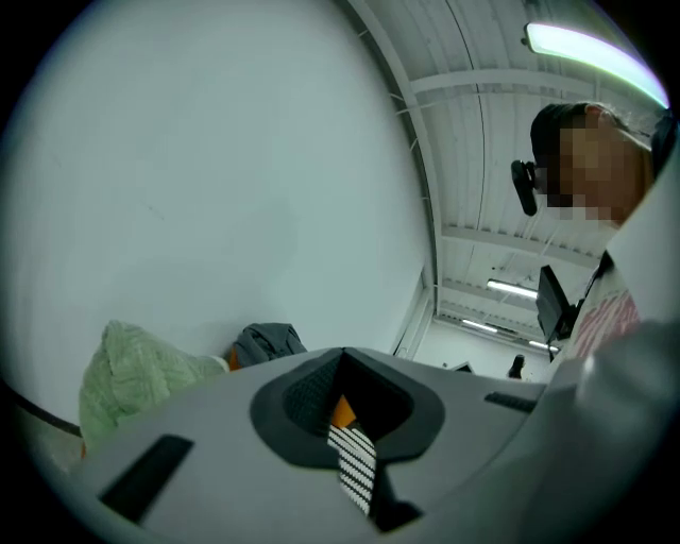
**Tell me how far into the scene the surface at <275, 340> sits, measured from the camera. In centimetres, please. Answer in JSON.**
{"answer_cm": 45.9}

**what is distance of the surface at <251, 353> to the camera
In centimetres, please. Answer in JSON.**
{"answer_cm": 38.7}

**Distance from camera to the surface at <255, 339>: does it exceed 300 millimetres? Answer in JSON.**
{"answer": true}

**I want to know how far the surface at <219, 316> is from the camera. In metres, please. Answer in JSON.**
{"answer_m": 0.418}

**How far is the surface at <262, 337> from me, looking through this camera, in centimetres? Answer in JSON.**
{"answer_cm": 44.2}

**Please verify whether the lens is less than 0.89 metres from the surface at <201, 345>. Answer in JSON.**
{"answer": true}

